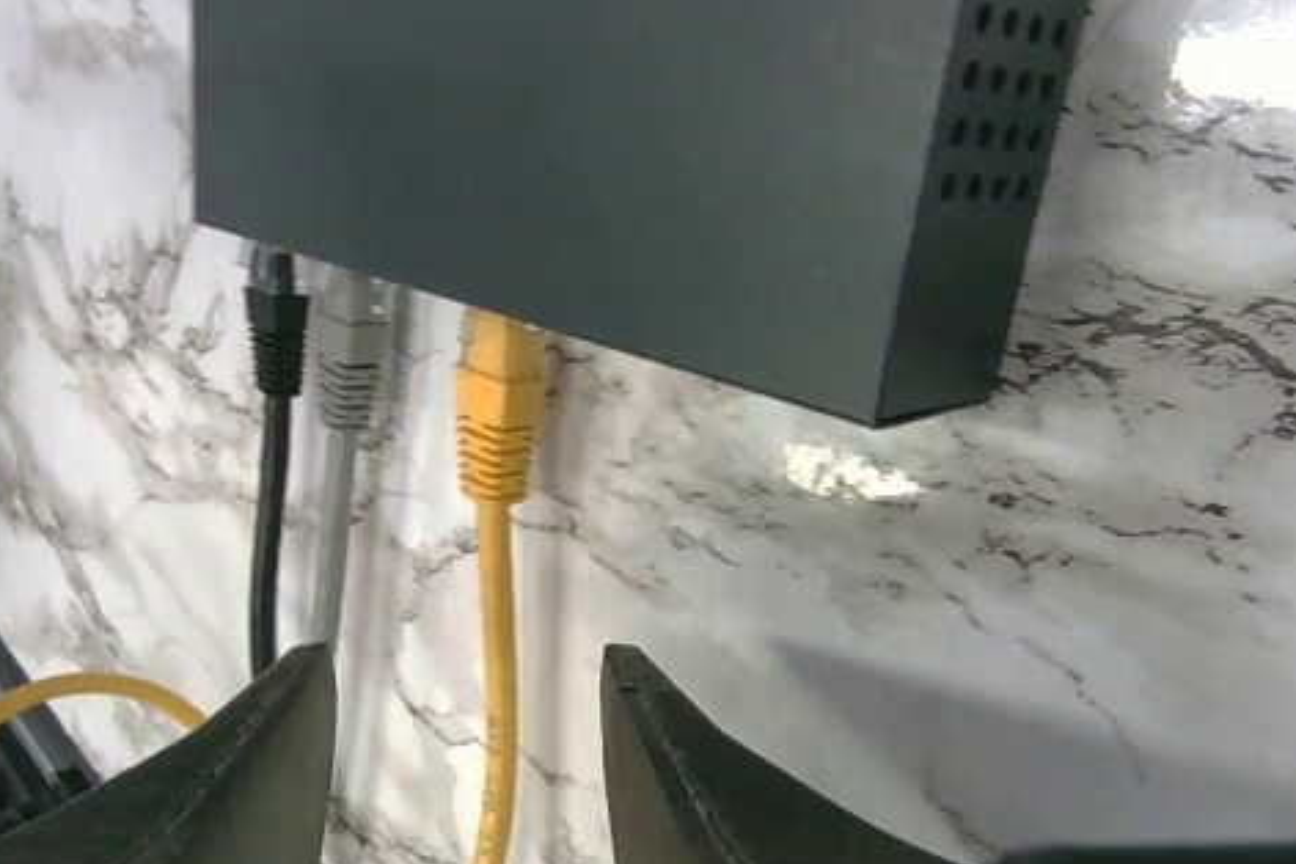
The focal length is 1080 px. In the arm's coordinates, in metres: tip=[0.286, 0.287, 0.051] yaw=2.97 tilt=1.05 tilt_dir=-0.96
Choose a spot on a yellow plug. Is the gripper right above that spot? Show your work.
Yellow plug: pixel (504, 353)
Going straight down, the gripper lands at: (656, 621)
Error right in the picture ≈ -0.015 m
Error up in the picture ≈ 0.043 m
Picture right, in the arm's axes = (cos(yaw), sin(yaw)) = (cos(2.97), sin(2.97)) = (-0.985, 0.171)
Picture up, in the arm's axes = (-sin(yaw), cos(yaw)) = (-0.171, -0.985)
Move = error right × picture right + error up × picture up = -0.015 × (-0.985, 0.171) + 0.043 × (-0.171, -0.985) = (0.007, -0.045) m
Goal = tip + move = (0.286, 0.287) + (0.007, -0.045) = (0.293, 0.242) m
Distance to move = √(0.007² + (-0.045)²) = 0.046 m
Lined up (within 0.02 m)? 0.046 ≥ 0.02, so no
